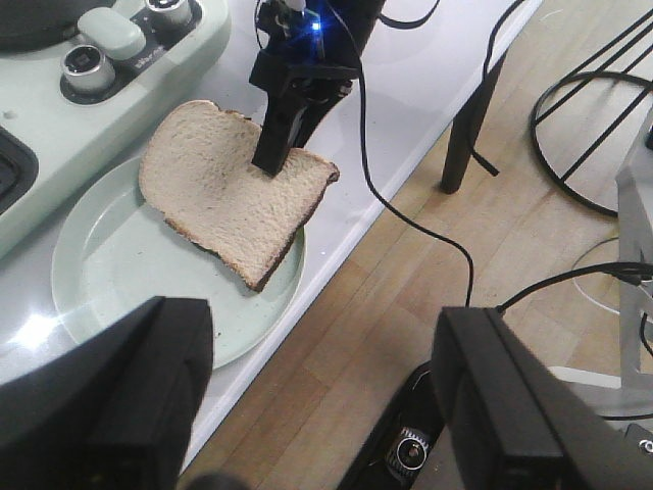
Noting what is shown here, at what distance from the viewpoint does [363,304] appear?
1.163 meters

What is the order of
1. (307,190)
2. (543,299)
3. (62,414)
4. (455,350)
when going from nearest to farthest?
(62,414) → (455,350) → (307,190) → (543,299)

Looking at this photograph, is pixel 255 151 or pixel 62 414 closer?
pixel 62 414

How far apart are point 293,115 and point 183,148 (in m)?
0.110

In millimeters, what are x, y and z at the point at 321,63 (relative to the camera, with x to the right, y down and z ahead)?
(-3, -97, 306)

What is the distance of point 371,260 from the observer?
121.1 cm

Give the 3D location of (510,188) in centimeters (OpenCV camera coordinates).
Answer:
(47.0, -8.7, 128.8)

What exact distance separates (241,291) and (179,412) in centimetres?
28.6

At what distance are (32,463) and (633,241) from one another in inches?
23.57

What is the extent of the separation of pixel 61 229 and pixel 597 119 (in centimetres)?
140.4

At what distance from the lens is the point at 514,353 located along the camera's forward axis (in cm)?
9.4

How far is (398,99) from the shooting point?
0.454 m

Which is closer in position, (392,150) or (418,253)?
(392,150)

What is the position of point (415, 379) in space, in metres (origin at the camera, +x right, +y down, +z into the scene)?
(0.188, 0.334, 1.070)

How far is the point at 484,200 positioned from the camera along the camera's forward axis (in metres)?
1.273

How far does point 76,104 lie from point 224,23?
13.6cm

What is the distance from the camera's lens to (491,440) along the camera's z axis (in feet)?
0.253

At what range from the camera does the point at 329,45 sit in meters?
0.305

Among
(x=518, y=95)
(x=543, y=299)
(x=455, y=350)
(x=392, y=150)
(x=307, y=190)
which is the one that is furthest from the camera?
(x=518, y=95)

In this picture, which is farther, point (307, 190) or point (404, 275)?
point (404, 275)

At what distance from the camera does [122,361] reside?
87 mm

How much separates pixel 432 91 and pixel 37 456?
442 millimetres

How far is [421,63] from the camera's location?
473mm
